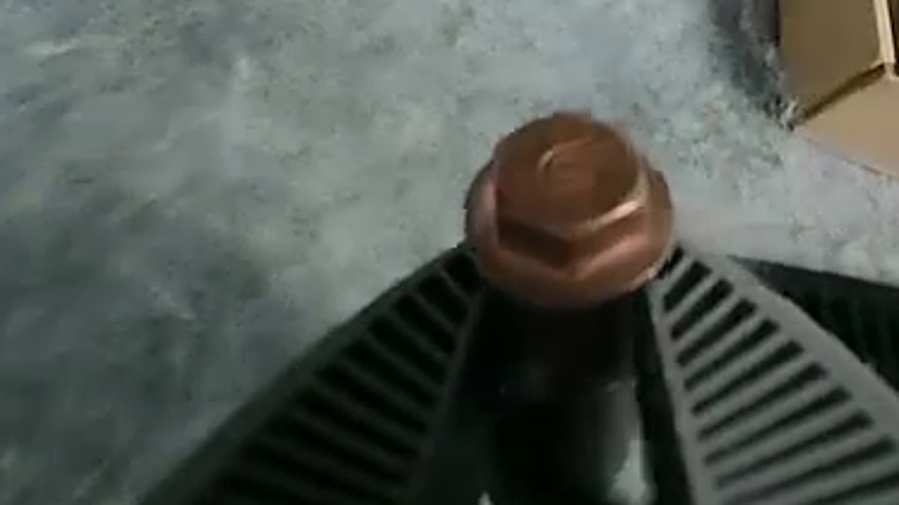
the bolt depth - 11.3 cm
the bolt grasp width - 2.2 cm
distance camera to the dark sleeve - 12.3 cm
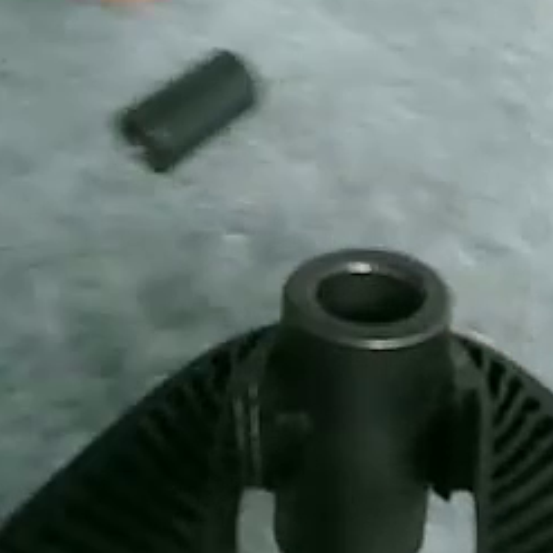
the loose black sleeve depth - 23.8 cm
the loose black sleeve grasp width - 1.7 cm
